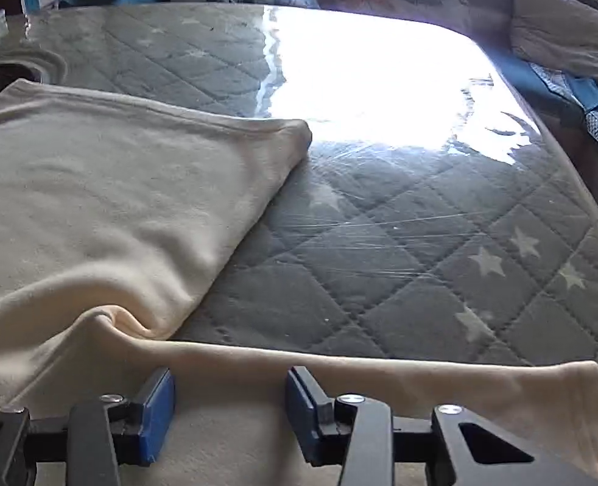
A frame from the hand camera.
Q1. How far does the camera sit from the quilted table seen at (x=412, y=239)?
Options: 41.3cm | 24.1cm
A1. 24.1cm

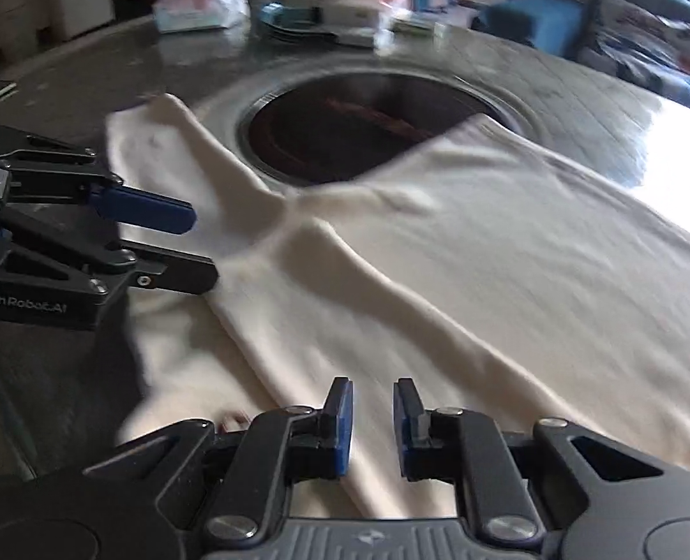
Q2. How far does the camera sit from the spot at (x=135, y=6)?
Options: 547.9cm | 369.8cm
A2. 369.8cm

